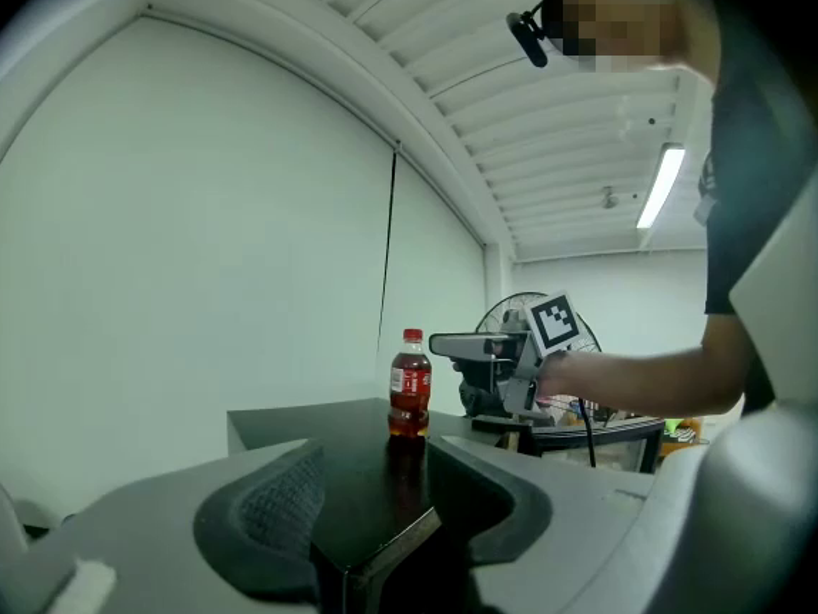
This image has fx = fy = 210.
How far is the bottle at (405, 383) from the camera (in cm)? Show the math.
Real span ≈ 5.5 cm
Edges: (389, 383), (429, 385)
Span in the image = √((429 - 389)² + (385 - 383)²) = 40 px
Distance from the camera = focal length · real span / span in the image = 210 · 5.5 / 40 = 28.9 cm
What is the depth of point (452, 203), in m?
1.759
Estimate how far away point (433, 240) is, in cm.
153.1
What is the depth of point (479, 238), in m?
2.321
